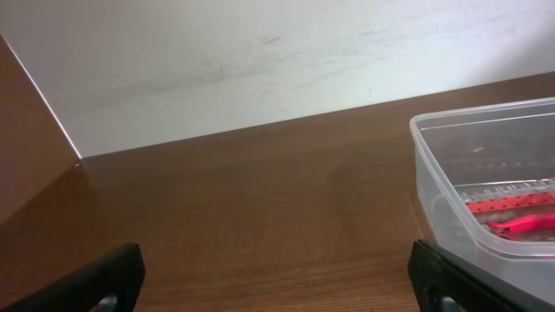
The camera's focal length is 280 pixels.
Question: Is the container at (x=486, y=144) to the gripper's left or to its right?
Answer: right

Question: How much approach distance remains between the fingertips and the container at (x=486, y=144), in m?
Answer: ~0.212 m

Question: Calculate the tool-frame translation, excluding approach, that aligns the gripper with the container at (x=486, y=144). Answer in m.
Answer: 0.231 m to the right and 0.051 m down

